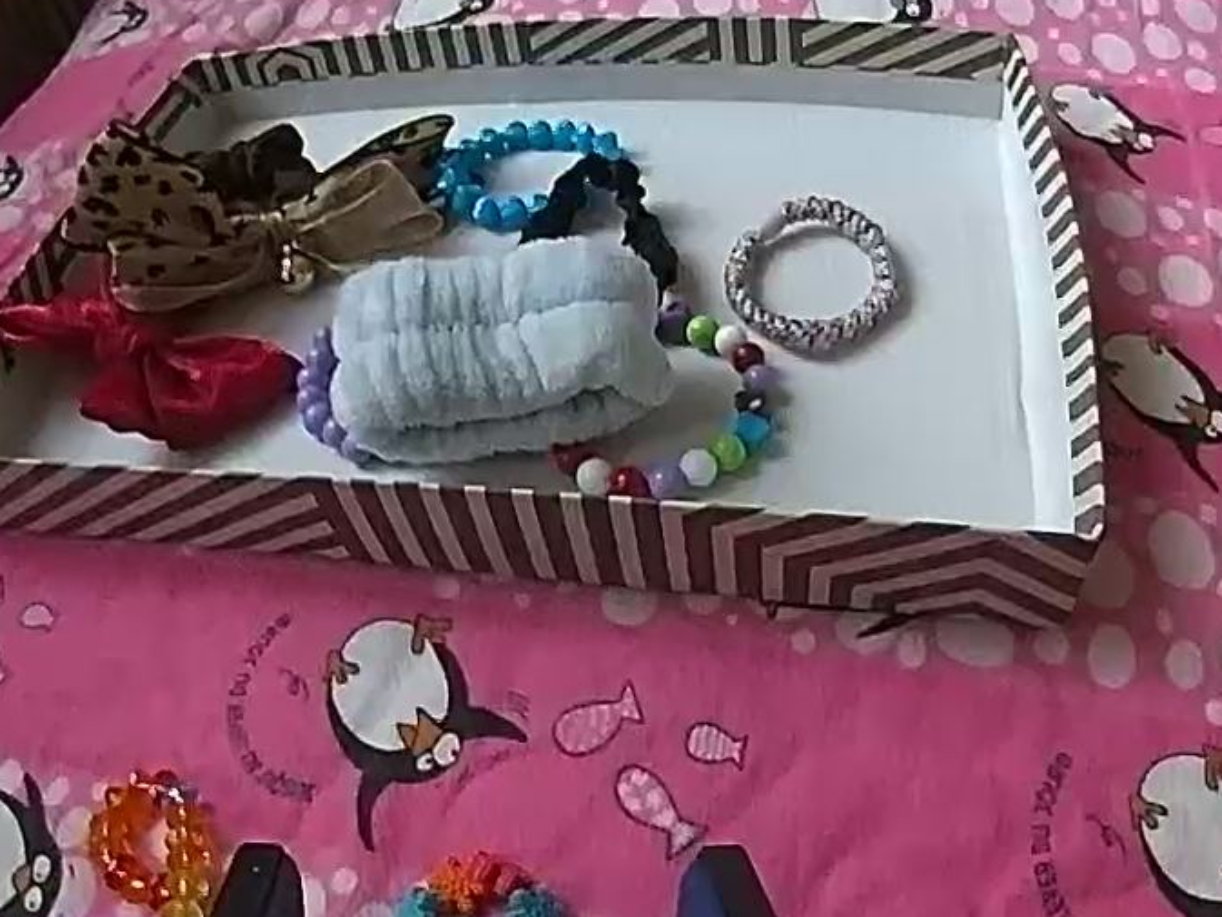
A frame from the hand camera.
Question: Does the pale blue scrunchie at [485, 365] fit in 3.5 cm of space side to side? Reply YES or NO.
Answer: NO

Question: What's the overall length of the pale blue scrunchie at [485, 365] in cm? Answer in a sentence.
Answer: A ruler laid along the pale blue scrunchie at [485, 365] would read about 8.1 cm.

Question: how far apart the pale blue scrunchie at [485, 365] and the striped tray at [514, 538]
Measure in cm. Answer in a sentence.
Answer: Going straight from the pale blue scrunchie at [485, 365] to the striped tray at [514, 538] covers 4.4 cm.

